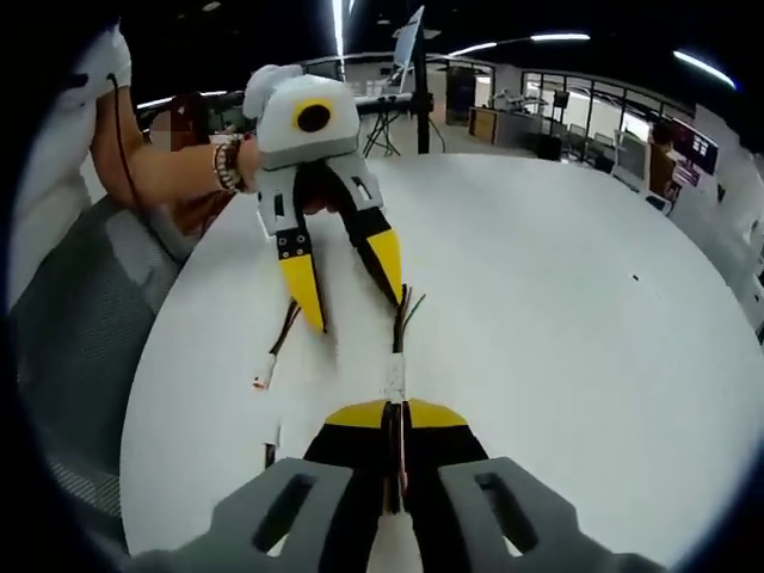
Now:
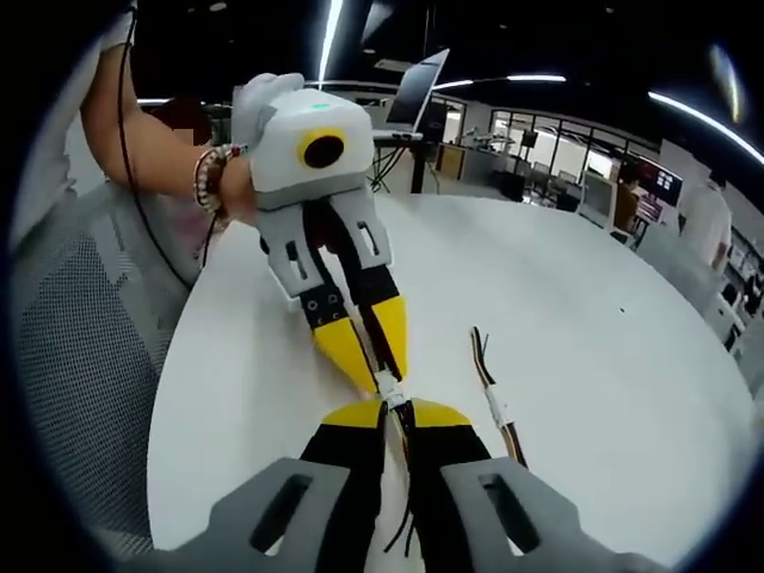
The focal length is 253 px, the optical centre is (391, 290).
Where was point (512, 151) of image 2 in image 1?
[546, 112]
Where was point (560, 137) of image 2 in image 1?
[593, 99]
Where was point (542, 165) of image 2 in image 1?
[578, 127]
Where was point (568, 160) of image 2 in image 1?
[604, 122]
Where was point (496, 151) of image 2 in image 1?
[530, 113]
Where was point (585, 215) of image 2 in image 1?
[620, 177]
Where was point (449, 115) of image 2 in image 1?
[478, 79]
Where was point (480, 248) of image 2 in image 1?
[461, 203]
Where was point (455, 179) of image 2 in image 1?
[489, 143]
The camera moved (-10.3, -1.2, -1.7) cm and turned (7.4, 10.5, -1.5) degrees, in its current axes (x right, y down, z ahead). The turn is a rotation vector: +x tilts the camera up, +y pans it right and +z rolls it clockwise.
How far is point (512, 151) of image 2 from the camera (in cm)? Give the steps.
In image 1: (546, 112)
Lens distortion: too large to triangulate
Depth by eye ≈ 435.0 cm
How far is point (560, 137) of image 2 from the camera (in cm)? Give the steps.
In image 1: (593, 99)
Lens distortion: too large to triangulate
Depth by eye ≈ 376.7 cm
